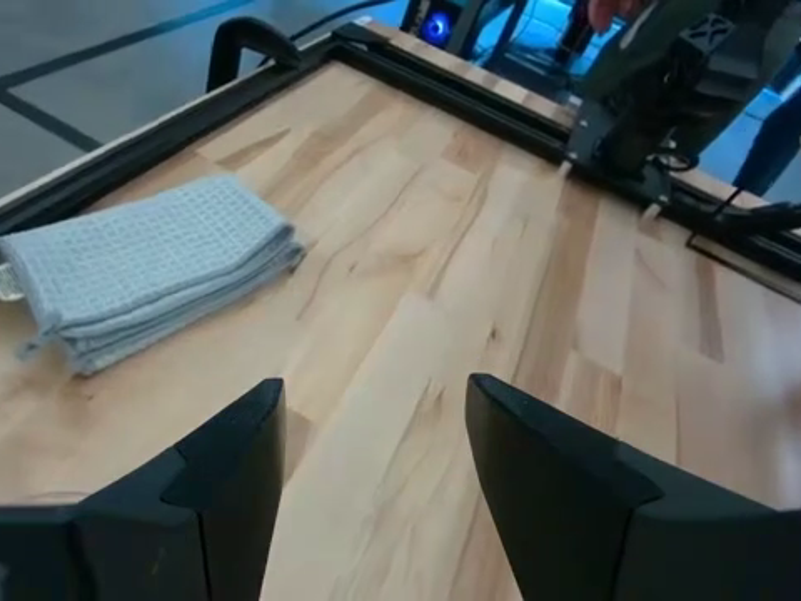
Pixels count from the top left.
L/R offset to the grey-blue cloth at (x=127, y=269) from the tips? I need it in cm. Answer: Left by 13.3 cm.
Would the hand remain short of the grey-blue cloth following a 10 cm forward move along its axis? Yes or no? Answer: Yes.
